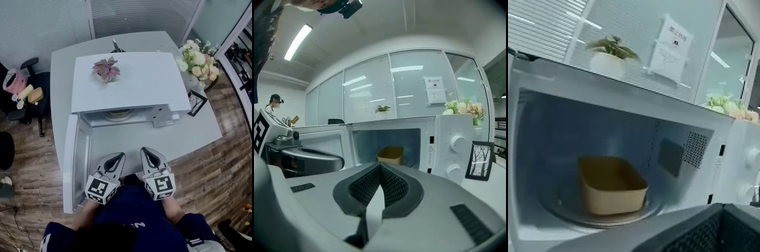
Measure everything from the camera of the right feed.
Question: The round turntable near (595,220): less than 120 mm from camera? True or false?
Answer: False

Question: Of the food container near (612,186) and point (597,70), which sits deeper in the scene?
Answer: The food container near (612,186) lies farther out.

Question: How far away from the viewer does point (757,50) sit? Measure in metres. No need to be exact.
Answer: 1.91 m from the camera.

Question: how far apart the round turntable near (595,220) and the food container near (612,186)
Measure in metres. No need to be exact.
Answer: Approximately 0.11 m.

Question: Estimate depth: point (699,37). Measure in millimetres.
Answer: The camera is 1398 mm from point (699,37).

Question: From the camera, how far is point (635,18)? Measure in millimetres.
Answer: About 1127 mm from the camera.

